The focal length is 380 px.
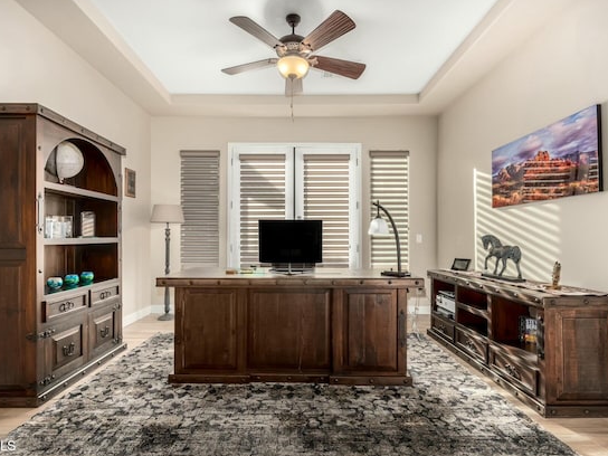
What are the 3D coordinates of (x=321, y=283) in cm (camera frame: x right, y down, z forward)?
(13, 43, 300)

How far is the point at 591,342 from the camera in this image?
255 cm

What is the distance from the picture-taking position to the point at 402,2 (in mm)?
3269

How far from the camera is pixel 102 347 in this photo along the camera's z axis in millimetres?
3542

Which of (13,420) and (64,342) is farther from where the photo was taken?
(64,342)

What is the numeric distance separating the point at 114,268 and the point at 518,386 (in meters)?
3.71

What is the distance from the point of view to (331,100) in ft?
17.7

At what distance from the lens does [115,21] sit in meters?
3.49

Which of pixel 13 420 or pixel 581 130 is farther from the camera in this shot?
pixel 581 130

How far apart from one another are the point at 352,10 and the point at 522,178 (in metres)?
2.17

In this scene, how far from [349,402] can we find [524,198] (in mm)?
2460

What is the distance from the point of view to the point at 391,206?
232 inches

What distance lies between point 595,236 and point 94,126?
4778 mm

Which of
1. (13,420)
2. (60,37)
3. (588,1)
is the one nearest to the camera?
(13,420)

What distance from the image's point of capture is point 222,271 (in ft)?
11.4

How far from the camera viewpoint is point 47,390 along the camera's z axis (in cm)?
270

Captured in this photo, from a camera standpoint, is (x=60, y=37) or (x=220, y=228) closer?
(x=60, y=37)

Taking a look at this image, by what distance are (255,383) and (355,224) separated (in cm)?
333

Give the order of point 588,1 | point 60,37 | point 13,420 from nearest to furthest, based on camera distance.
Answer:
point 13,420 → point 588,1 → point 60,37

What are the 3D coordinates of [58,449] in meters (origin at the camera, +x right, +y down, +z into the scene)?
(-1.35, 1.22, 2.07)

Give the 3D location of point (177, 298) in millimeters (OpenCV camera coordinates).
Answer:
(-1006, 563, 3012)

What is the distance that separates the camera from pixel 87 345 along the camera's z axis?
328 cm

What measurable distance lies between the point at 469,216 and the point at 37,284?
453 centimetres
